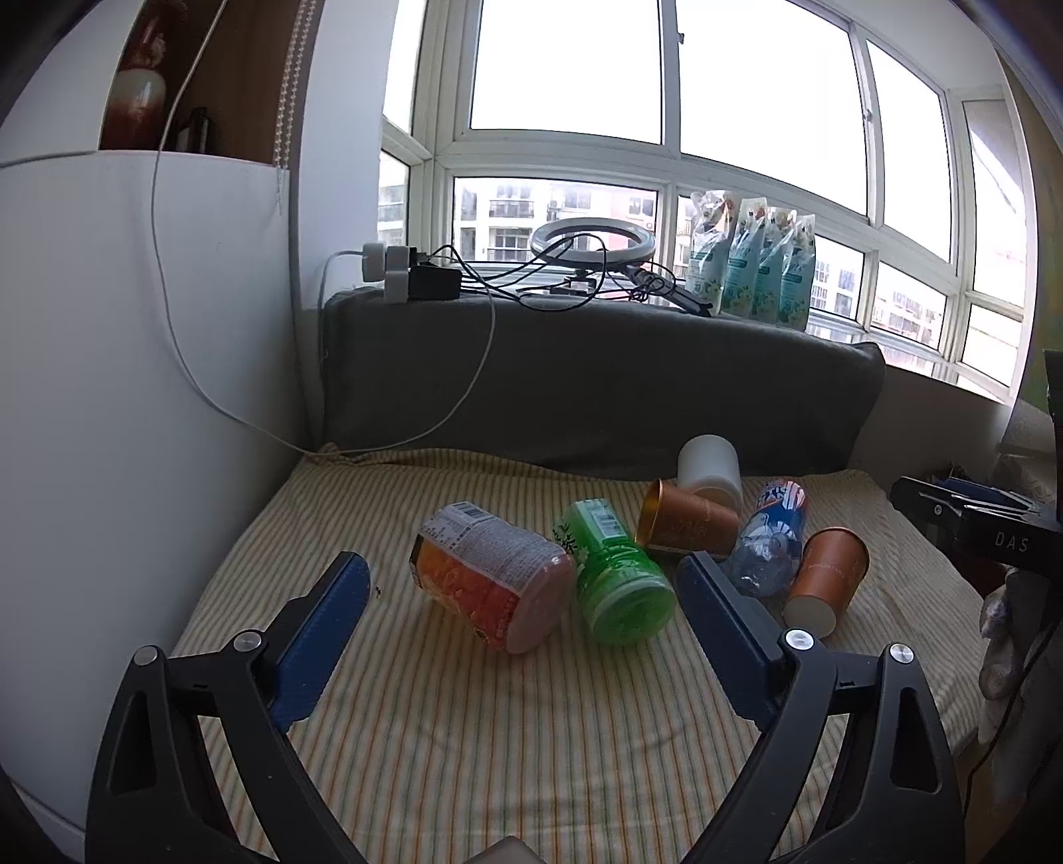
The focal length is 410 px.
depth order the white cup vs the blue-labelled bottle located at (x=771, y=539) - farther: white cup
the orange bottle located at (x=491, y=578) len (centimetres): 11.6
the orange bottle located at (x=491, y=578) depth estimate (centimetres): 23.6
